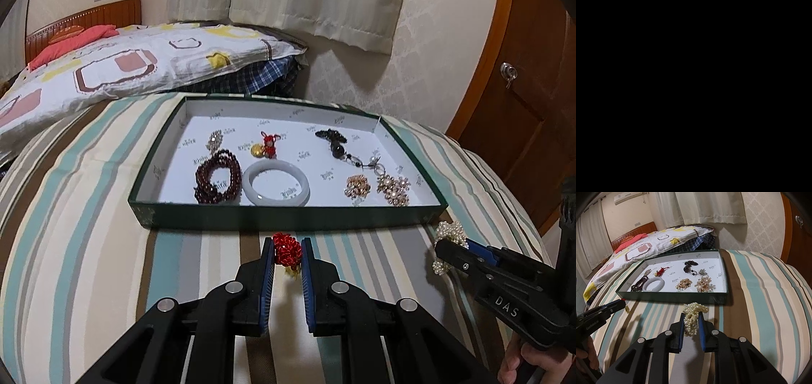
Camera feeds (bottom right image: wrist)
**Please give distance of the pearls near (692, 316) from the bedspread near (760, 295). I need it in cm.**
17.0 centimetres

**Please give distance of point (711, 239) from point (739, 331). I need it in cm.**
97.9 centimetres

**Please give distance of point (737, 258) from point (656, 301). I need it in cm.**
30.0 centimetres

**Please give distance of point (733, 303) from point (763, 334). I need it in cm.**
9.0 centimetres

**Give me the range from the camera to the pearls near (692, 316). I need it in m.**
0.109 metres

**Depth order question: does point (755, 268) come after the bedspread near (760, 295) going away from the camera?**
yes

